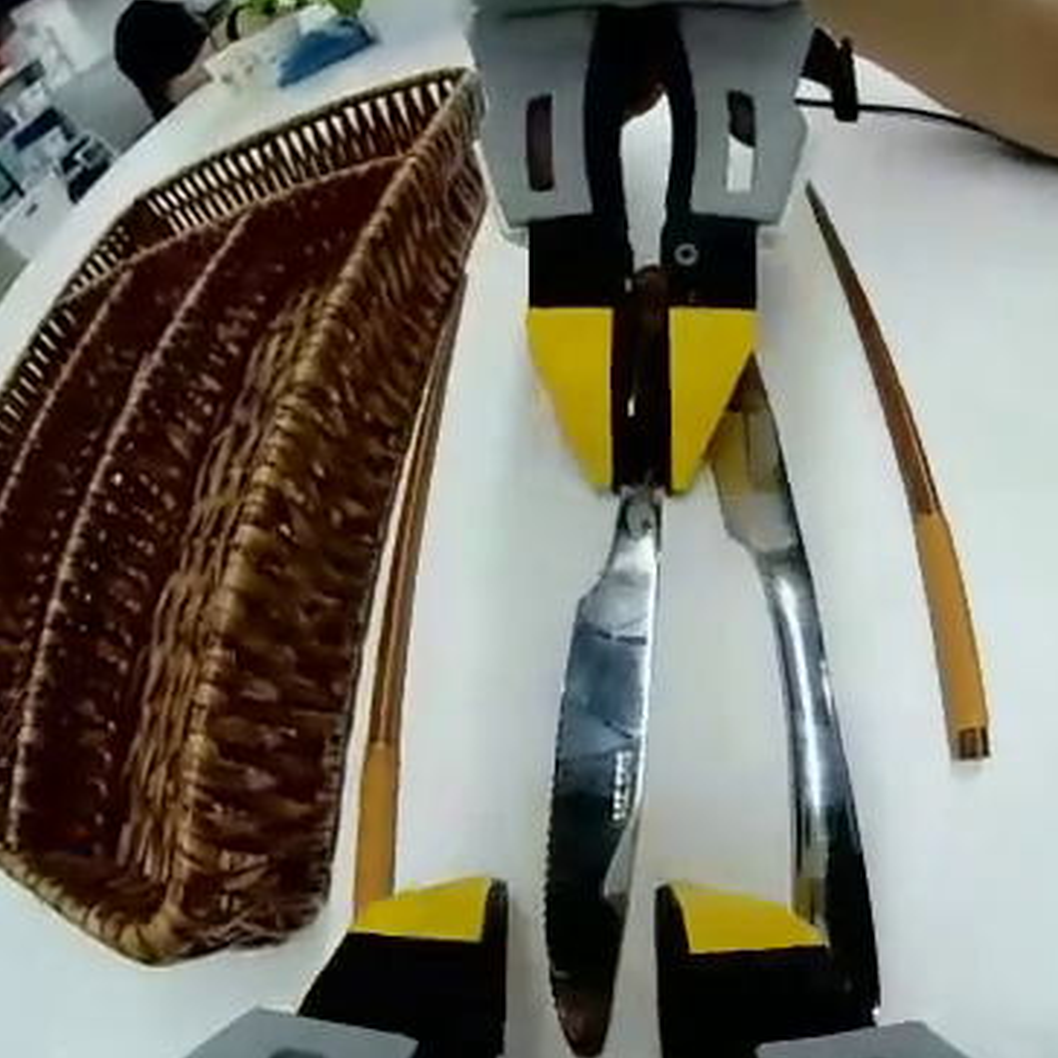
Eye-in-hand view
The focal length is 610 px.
Operator: I'd like to know the width of the steel table knife near (597, 792).
Robot: 1.8 cm.
Operator: how far away is the wooden chopstick near (957, 658) from the camera in this shot
Robot: 12.1 cm.
Operator: how far away is the steel table knife near (597, 792) from the camera in this shot
Robot: 12.5 cm.
